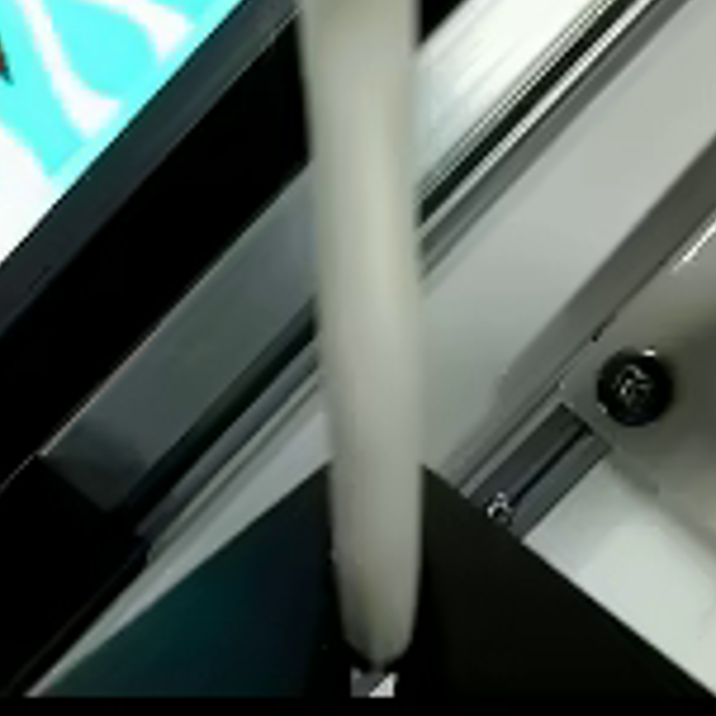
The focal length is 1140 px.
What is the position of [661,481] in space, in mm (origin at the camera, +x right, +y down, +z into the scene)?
(71, 29, 268)

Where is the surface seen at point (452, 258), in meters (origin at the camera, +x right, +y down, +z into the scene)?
(0.024, -0.025, 0.283)

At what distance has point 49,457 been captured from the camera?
288 mm

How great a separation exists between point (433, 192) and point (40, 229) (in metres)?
0.099

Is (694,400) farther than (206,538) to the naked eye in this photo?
Yes

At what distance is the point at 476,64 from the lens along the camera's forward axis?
27.8 centimetres

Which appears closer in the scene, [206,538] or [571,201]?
[206,538]

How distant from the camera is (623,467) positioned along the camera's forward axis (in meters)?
0.289

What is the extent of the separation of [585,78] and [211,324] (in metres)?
0.112

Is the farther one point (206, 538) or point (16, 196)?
point (16, 196)

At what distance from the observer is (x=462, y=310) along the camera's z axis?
0.284 metres

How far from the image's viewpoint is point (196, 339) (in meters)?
0.286

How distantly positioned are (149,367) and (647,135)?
13.6 centimetres

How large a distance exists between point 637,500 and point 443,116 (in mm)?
109

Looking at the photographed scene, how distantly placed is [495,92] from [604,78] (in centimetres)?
2.7

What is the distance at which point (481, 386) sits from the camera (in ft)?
0.938

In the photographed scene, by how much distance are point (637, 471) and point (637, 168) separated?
7.6 cm

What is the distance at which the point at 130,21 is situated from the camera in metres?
0.275

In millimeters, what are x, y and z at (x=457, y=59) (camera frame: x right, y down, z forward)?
(24, -73, 278)

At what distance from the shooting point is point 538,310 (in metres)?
0.284

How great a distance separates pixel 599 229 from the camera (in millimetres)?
281
